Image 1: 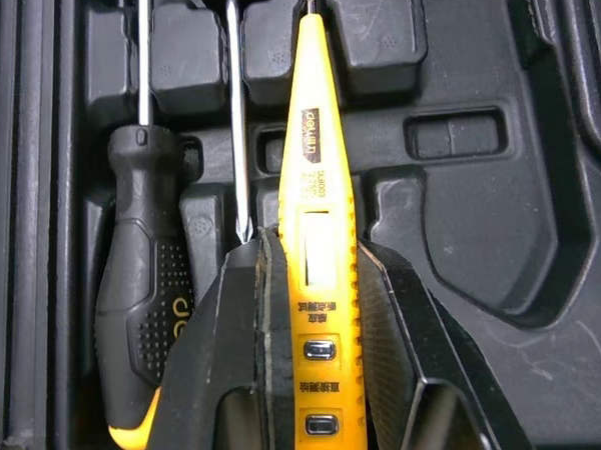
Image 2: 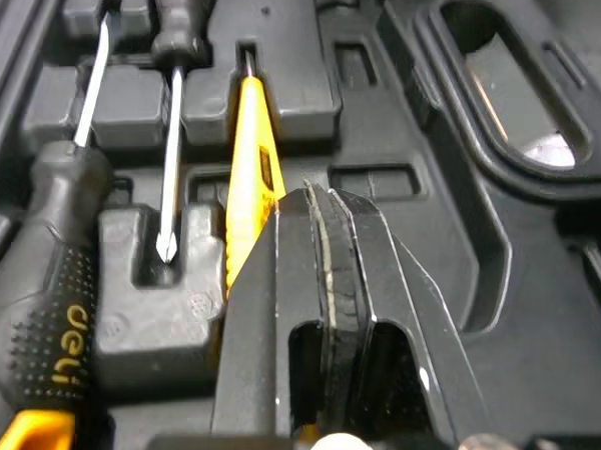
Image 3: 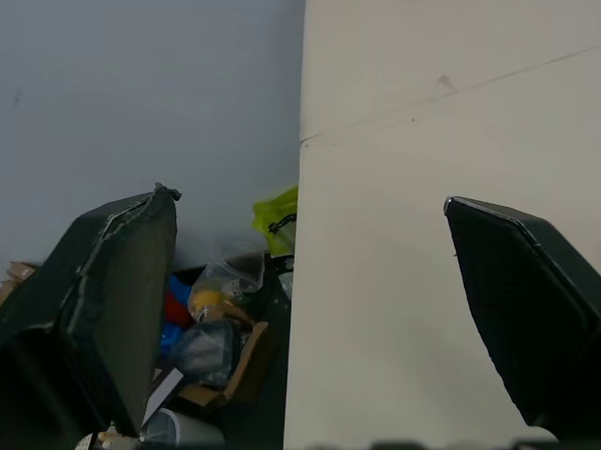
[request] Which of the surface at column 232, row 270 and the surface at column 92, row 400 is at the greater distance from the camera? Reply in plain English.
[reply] In terms of distance to the camera, between the surface at column 232, row 270 and the surface at column 92, row 400 the larger belongs to the surface at column 232, row 270.
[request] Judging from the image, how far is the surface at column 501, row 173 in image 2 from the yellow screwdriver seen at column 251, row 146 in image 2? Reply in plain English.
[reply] The vector from the surface at column 501, row 173 in image 2 to the yellow screwdriver seen at column 251, row 146 in image 2 has a length of 7.0 cm.
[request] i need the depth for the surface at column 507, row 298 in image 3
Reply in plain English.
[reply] The range from the camera to the surface at column 507, row 298 in image 3 is 7.5 cm.
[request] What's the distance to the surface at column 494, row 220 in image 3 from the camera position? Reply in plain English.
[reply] The camera is separated from the surface at column 494, row 220 in image 3 by 7.9 cm.
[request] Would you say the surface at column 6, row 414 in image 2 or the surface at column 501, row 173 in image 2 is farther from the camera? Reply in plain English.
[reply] Comparing how far the surface at column 6, row 414 in image 2 and the surface at column 501, row 173 in image 2 are from the camera, the farther is the surface at column 501, row 173 in image 2.
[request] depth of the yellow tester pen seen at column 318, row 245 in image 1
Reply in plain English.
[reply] Along the camera's viewing axis, the yellow tester pen seen at column 318, row 245 in image 1 is 9.1 cm out.
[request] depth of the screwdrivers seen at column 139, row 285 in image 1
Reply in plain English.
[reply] From the lens, the screwdrivers seen at column 139, row 285 in image 1 is about 9.6 cm away.
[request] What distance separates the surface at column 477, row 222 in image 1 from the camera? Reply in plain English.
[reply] The distance between the lens and the surface at column 477, row 222 in image 1 is 10.4 cm.
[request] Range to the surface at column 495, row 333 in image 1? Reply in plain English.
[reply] In camera coordinates, the surface at column 495, row 333 in image 1 has a depth of 9.4 cm.
